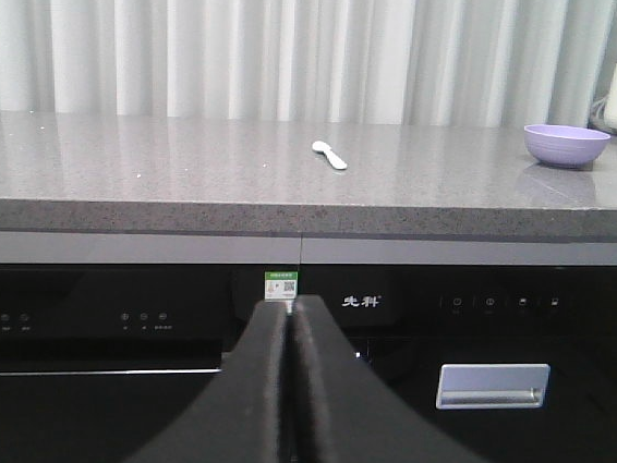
Tell me the distance between the spot at pixel x=96, y=418 and the spot at pixel x=582, y=437. (Unit: centimetres) -> 71.2
depth check: the spot at pixel x=27, y=49 vs the spot at pixel x=348, y=348, which is farther -> spot at pixel x=27, y=49
Figure out whether the spot at pixel x=582, y=437 or the spot at pixel x=142, y=55 is nearer the camera. -> spot at pixel x=582, y=437
What's the distance to the spot at pixel x=64, y=458 from the camera position? (Unit: centimetres) -> 77.3
Does the spot at pixel x=33, y=324 fall at a range of less than 97 centimetres from the camera? -> yes
What distance is the spot at pixel x=96, y=418 from the camera at? (Unit: centimetres) -> 75.7
